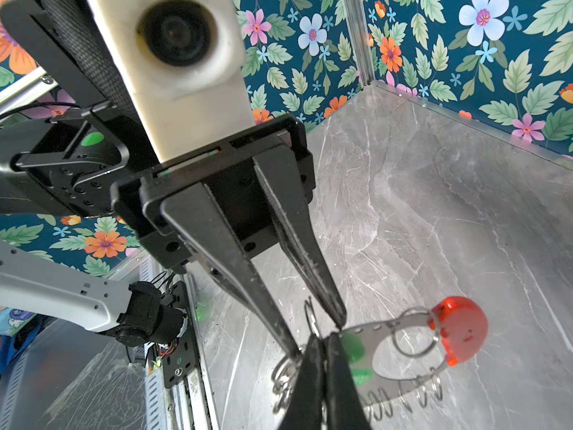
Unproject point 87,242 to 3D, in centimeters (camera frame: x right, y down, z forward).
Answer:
(-51.4, 6.6, 72.7)

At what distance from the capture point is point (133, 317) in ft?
1.49

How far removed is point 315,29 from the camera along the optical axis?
24.89 inches

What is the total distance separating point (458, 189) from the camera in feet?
1.36

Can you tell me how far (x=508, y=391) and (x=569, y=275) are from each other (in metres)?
0.17

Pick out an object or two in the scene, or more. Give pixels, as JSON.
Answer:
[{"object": "key", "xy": [351, 346]}, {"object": "red segment", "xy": [461, 327]}, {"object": "ring", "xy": [414, 356]}]

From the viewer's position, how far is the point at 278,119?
143mm

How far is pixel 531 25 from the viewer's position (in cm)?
31.3

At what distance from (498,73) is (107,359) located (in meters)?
0.98

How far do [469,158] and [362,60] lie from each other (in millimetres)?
458

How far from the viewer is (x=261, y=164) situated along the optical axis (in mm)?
125

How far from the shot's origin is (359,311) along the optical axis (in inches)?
15.65

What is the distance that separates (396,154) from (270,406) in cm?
51.6

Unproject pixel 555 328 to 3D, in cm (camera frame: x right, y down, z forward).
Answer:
(34.7, 13.9, 26.6)

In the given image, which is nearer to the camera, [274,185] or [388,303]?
[274,185]

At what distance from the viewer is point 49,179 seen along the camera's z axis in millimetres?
182

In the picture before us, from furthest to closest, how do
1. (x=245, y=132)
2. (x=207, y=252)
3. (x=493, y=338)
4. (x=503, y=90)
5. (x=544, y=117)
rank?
(x=503, y=90)
(x=544, y=117)
(x=493, y=338)
(x=245, y=132)
(x=207, y=252)

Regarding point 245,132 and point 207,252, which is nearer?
point 207,252
